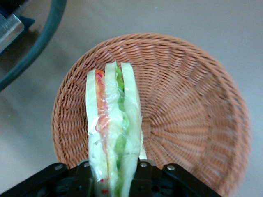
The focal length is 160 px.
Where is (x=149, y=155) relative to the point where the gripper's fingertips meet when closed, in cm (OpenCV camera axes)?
(4.1, 4.2, 10.8)

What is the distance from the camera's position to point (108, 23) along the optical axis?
290mm

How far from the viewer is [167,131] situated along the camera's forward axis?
10.32 inches

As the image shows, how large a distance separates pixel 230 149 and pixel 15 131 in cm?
42.0

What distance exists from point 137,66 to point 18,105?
0.917 feet

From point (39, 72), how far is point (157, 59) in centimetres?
24.6

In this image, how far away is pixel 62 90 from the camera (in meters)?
0.257

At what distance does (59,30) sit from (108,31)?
0.343 feet

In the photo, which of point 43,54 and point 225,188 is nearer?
point 225,188

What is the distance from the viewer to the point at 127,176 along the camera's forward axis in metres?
0.103

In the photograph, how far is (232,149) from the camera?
0.210 m

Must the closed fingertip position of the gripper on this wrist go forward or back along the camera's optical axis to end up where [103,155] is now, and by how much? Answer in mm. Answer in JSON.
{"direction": "back", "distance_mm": 57}

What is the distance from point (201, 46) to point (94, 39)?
0.191 m

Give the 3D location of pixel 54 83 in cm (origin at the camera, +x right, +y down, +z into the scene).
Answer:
(-16.0, -3.4, 32.4)

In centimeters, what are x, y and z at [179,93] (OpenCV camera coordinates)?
(7.5, -1.1, 25.6)

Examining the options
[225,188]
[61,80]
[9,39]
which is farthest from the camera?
[61,80]

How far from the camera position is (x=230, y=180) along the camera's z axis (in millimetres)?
207

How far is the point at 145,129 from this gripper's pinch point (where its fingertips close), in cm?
11.1

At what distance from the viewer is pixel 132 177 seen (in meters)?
0.103

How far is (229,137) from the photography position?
8.54 inches

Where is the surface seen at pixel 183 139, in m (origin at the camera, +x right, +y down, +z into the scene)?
(0.082, 0.063, 0.256)

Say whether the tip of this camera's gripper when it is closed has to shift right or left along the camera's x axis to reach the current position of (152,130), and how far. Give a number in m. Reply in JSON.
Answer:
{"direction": "right", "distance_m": 0.045}

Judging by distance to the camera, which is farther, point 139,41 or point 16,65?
point 16,65

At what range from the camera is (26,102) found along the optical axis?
0.343m

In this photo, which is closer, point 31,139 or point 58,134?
point 58,134

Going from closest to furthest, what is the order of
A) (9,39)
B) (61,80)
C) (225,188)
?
(225,188)
(9,39)
(61,80)

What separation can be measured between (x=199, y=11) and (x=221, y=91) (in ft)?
0.459
